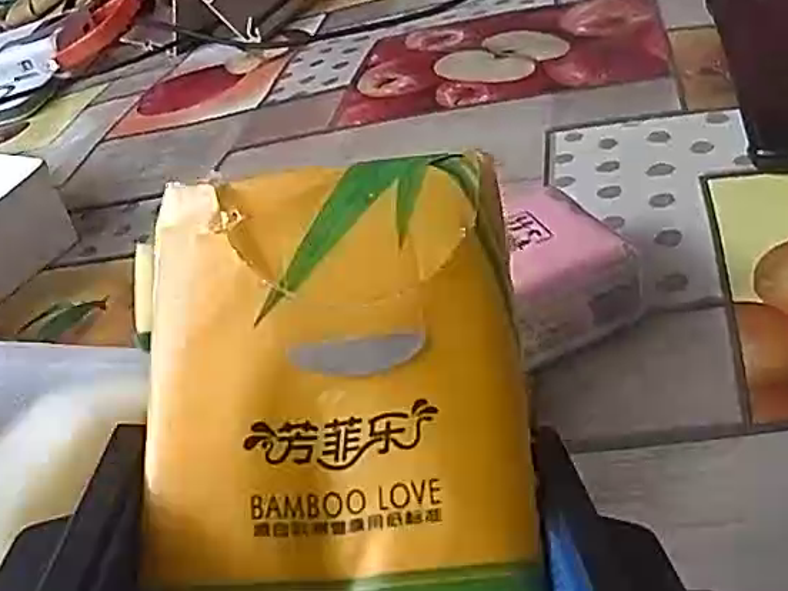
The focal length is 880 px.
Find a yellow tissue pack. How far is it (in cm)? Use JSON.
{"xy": [340, 396], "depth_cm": 10.8}
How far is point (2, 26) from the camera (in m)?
0.941
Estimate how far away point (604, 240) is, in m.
0.225
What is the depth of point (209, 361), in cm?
11.3
